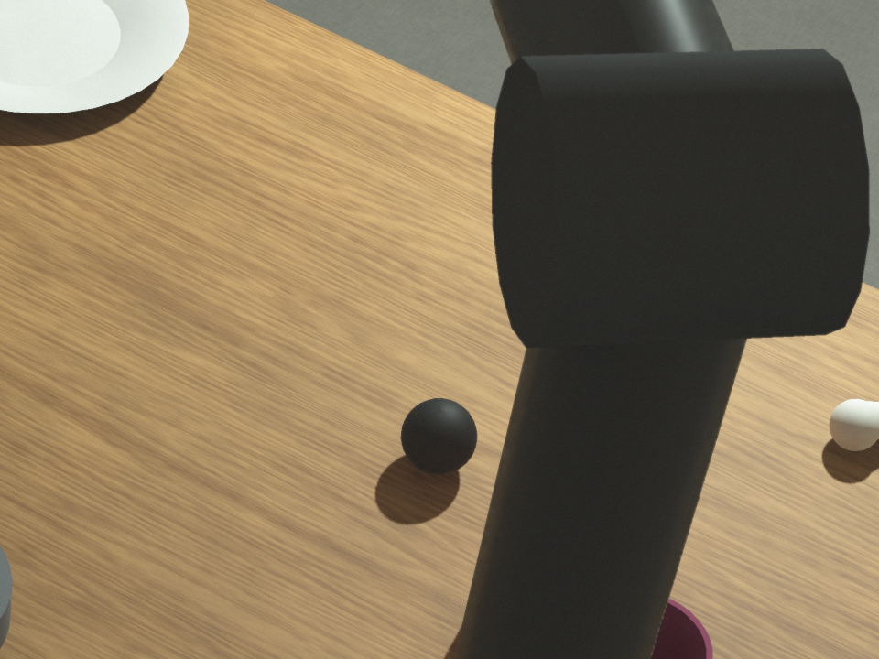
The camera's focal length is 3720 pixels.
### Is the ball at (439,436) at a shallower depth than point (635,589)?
no

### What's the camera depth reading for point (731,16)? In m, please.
3.52 m

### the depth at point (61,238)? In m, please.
2.04 m

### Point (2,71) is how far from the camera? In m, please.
2.13 m

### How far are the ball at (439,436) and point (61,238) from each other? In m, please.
0.26 m

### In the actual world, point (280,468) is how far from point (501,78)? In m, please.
1.52 m

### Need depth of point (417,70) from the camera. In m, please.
3.41 m

